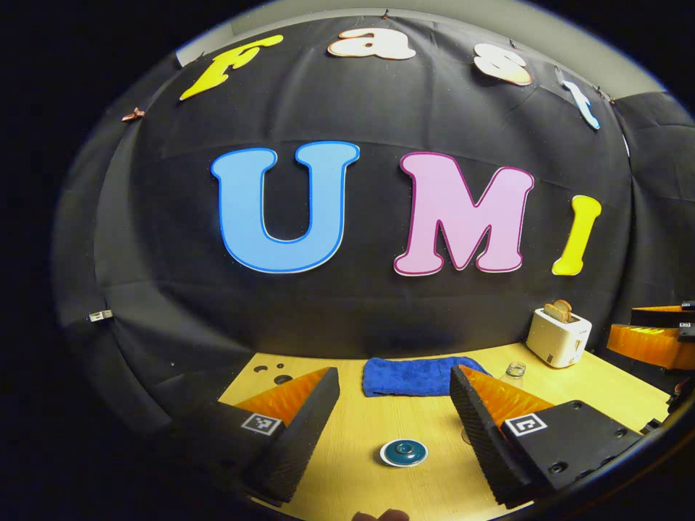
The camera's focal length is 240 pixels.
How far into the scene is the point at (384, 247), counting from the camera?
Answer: 50.1cm
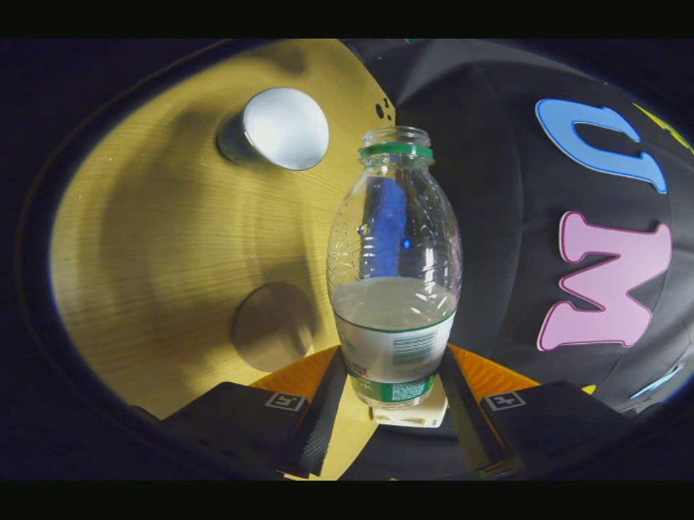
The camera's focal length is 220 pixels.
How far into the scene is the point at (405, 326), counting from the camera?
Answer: 9.0cm
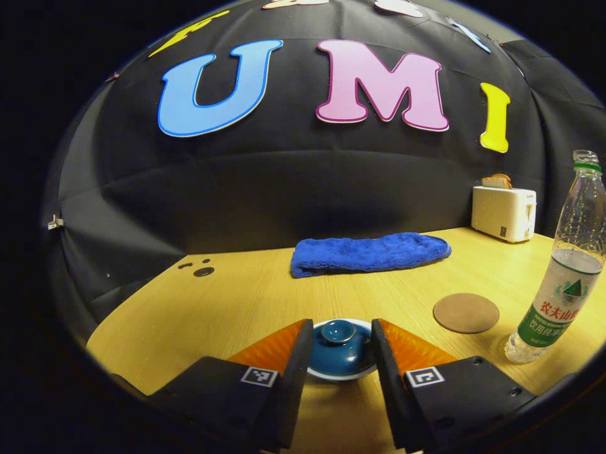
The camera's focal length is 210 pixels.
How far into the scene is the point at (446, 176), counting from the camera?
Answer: 44.1cm
